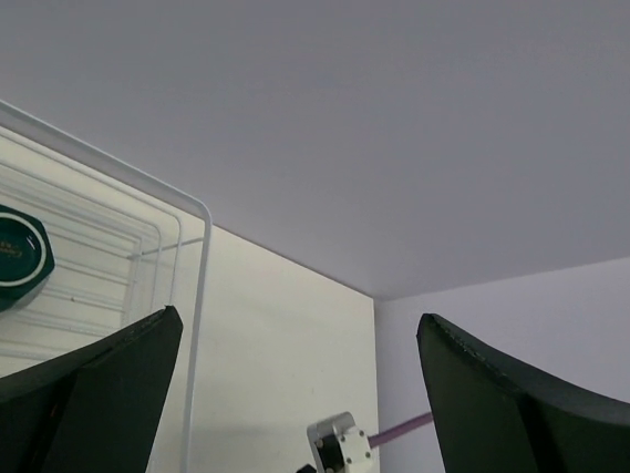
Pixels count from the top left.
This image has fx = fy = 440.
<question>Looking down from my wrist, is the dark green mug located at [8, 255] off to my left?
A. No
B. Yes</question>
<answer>B. Yes</answer>
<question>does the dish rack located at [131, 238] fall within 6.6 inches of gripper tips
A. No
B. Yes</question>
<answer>A. No</answer>
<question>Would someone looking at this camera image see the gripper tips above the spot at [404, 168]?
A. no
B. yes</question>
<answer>A. no</answer>
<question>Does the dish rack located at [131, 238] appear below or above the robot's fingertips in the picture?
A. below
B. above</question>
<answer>B. above</answer>
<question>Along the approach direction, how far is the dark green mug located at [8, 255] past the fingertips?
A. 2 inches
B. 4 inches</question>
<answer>B. 4 inches</answer>
